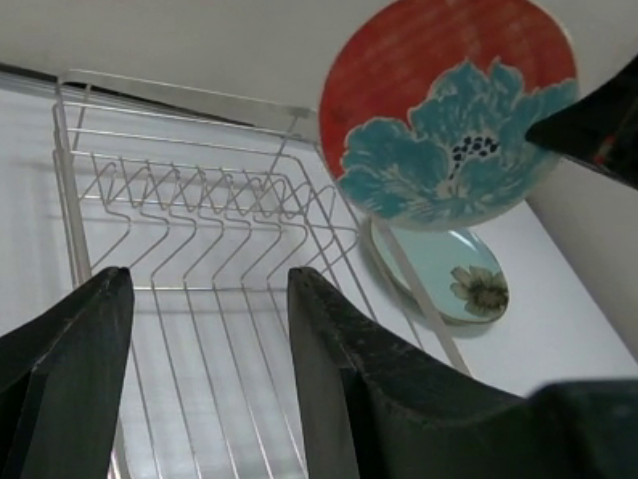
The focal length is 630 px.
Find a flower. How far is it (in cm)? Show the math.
Position in the image: (453, 167)
Opposite edges: (365, 208), (573, 81)
Size in the image = sqrt((573 - 365)**2 + (208 - 81)**2) = 244 px
Real size ~ 18.3 cm
Distance = focal length * real size / size in the image = 630 * 18.3 / 244 = 47.2 cm
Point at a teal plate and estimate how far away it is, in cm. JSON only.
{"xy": [460, 272], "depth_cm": 78.8}
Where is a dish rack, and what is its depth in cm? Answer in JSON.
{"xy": [211, 206], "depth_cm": 68.5}
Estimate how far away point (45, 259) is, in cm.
55.6
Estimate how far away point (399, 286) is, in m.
0.72
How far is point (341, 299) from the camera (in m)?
0.12
